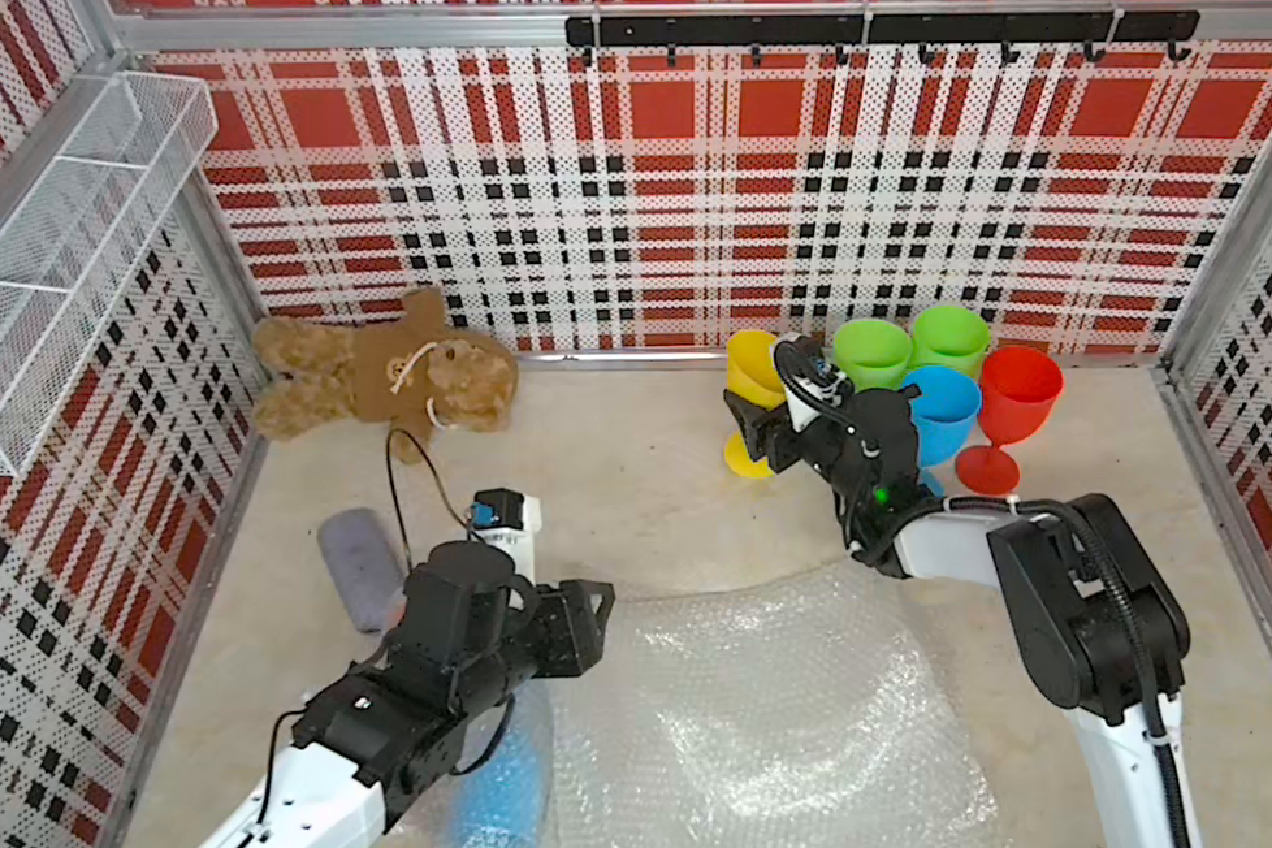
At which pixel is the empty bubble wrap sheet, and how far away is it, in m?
(788, 749), 0.869 m
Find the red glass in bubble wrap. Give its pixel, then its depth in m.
(1019, 396), 0.980 m
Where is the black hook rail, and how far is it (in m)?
(925, 30), 0.898 m
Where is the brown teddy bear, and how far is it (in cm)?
(412, 376), 111.3 cm
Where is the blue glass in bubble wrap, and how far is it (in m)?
(494, 812), 0.787 m
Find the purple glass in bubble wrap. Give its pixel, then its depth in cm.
(354, 537), 104.3 cm
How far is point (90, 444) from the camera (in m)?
0.904
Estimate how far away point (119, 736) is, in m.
0.945
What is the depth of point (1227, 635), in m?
0.986
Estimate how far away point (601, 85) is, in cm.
98.7
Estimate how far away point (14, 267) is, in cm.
76.0
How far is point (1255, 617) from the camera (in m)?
1.014
